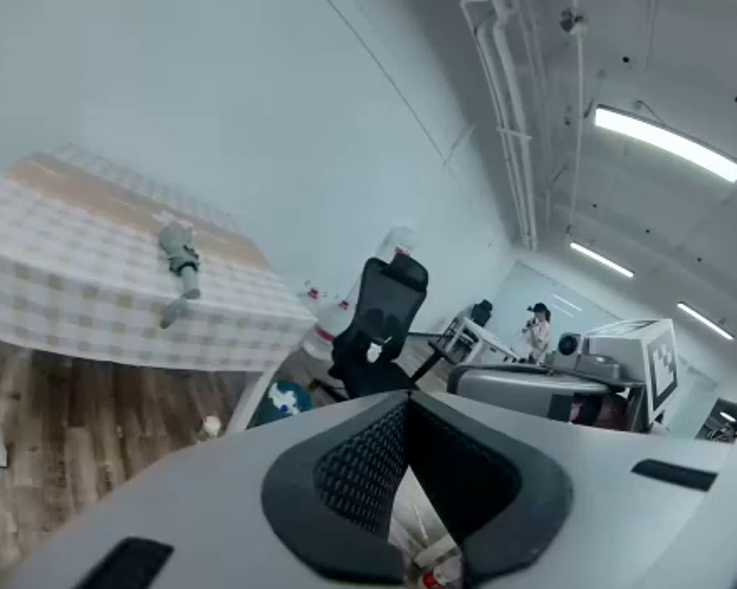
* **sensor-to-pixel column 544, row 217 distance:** 9.7 ft
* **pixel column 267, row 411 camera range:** 3.5 ft
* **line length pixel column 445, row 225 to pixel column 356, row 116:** 4.4 ft
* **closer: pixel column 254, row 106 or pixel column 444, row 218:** pixel column 254, row 106
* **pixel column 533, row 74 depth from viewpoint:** 4.2 ft
